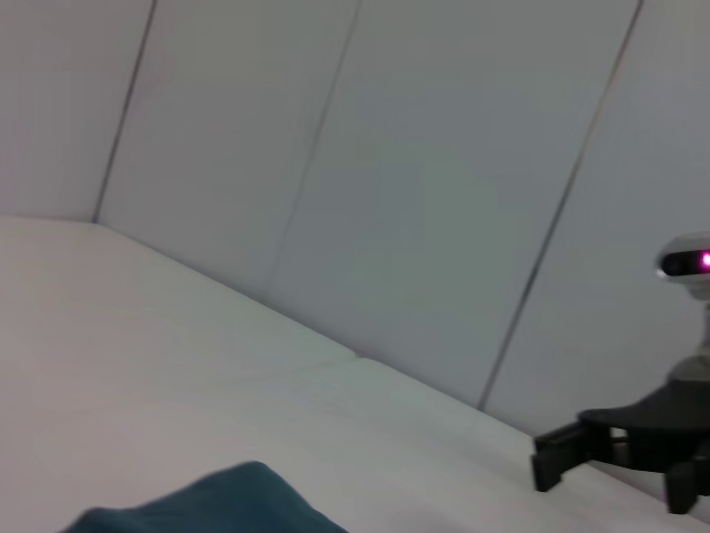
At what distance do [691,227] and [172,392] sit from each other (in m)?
0.63

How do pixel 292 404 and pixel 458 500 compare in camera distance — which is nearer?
pixel 458 500

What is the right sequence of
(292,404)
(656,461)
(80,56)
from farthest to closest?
(80,56)
(292,404)
(656,461)

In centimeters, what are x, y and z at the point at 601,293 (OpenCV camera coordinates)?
(32.3, 2.8, 86.5)

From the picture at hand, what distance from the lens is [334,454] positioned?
63.1 cm

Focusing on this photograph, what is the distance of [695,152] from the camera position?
0.82 m

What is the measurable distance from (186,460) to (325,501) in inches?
4.50

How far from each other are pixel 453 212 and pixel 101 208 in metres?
0.68

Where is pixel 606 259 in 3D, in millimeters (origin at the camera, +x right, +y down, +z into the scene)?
(328, -15, 863)

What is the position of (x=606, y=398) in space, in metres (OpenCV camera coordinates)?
(0.326, 0.160, 0.861)

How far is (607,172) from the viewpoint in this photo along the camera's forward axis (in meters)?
0.86

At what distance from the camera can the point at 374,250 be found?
101.1 cm

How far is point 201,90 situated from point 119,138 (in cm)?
19.3

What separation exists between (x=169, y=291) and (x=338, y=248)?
260 mm

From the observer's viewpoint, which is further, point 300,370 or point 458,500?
point 300,370

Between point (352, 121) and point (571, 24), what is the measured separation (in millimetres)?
332

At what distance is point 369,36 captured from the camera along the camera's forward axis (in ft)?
3.34

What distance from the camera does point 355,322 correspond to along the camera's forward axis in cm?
102.3

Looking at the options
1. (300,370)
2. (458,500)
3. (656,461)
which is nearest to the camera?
(656,461)

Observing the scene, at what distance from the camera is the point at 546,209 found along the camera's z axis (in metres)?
0.90

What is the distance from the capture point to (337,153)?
41.01 inches

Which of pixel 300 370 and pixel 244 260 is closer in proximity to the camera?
pixel 300 370

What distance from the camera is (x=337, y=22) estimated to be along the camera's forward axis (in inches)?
41.07
